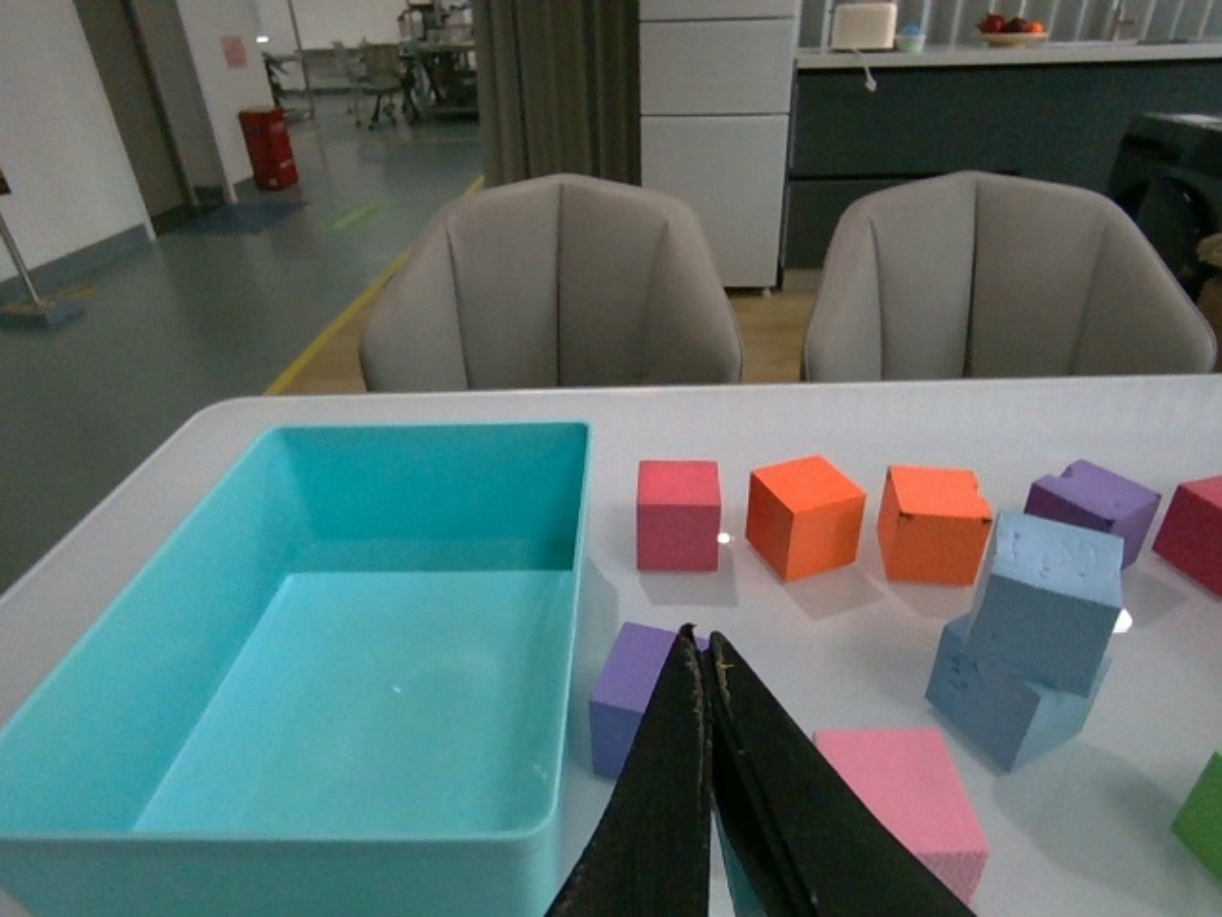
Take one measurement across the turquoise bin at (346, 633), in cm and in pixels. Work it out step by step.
Real size: about 26.4 cm
Edge pixels: (54, 669), (569, 669)
Apparent size = 569 - 54 = 515 px
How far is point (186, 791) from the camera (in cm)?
40.3
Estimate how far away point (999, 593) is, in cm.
36.9
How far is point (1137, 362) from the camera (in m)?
0.918
